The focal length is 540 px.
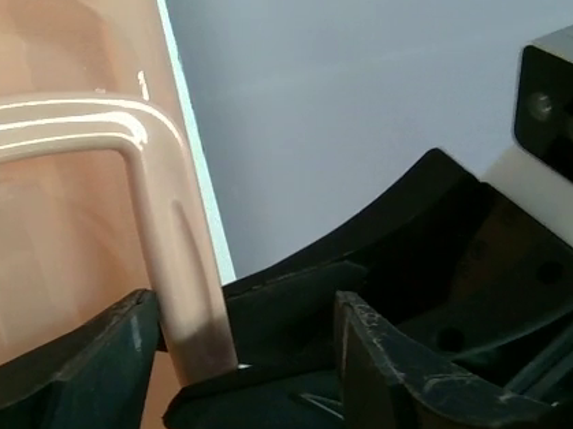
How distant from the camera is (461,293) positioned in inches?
7.23

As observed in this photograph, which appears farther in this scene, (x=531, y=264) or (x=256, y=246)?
(x=256, y=246)

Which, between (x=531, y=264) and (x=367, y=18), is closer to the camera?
(x=531, y=264)

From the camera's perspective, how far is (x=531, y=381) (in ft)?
0.522

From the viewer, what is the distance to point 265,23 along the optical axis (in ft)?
2.059

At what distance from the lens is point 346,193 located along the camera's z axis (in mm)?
660

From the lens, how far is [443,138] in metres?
0.608

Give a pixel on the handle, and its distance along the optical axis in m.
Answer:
[164,223], 0.144 m

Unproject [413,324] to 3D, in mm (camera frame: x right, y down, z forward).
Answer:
(36, 32, 154)

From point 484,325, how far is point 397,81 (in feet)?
1.621

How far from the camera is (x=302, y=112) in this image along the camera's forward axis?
0.646m

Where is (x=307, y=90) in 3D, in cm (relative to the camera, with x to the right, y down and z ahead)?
(2.3, -14.4, 63.7)

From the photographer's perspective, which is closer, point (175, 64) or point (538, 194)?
point (538, 194)

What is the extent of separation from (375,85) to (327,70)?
0.057 m

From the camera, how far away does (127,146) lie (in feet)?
0.455

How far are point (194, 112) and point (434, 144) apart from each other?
294 millimetres

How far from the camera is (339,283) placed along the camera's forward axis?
0.183m

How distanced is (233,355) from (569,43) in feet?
0.463
